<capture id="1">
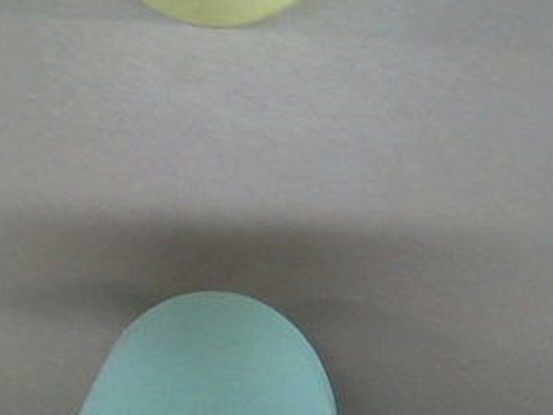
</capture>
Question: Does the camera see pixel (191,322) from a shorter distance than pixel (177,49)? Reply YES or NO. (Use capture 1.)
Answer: YES.

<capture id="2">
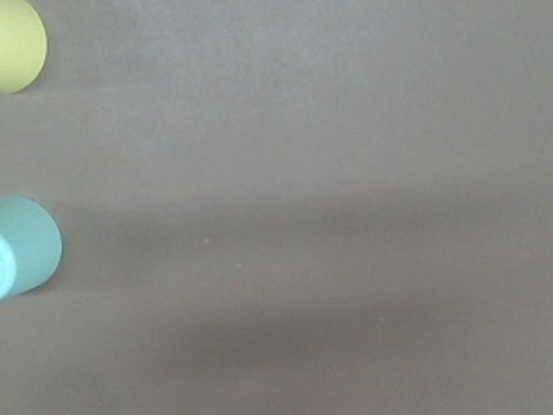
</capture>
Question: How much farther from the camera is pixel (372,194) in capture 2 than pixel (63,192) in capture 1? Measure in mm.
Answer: 319 millimetres.

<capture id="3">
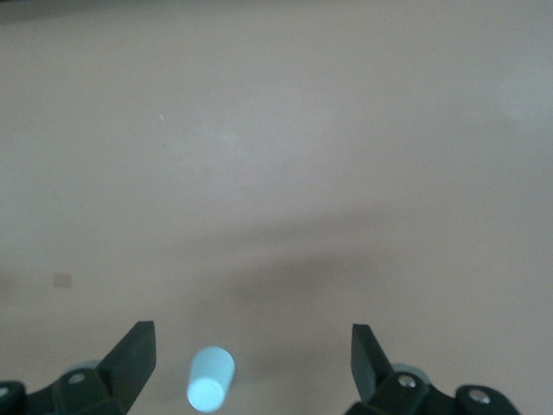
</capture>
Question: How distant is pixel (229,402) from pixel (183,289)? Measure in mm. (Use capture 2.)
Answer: ~104 millimetres.

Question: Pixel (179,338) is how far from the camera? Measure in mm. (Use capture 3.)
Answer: ~591 millimetres.

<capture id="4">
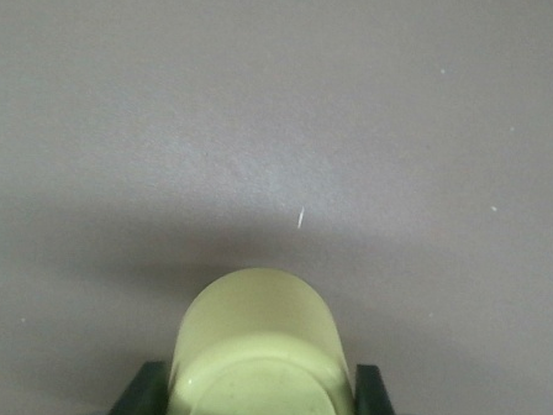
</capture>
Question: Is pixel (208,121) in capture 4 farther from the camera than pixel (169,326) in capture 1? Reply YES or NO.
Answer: YES.

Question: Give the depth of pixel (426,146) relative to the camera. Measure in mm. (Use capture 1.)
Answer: ~233 millimetres.

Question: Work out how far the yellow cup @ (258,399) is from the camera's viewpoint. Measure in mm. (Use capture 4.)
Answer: ~134 millimetres.

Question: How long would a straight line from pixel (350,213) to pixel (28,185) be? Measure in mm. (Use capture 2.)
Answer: ~251 millimetres.

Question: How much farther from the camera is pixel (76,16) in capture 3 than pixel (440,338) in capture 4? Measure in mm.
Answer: 309 millimetres.

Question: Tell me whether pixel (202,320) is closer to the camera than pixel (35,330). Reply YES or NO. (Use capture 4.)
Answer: YES.

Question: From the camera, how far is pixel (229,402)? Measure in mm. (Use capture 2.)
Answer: ~571 millimetres.

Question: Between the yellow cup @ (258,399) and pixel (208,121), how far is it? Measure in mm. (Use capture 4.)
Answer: ~129 millimetres.

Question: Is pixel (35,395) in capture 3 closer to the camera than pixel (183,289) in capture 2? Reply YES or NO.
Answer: YES.

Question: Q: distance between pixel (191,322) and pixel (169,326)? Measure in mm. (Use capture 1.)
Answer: ~6 millimetres.

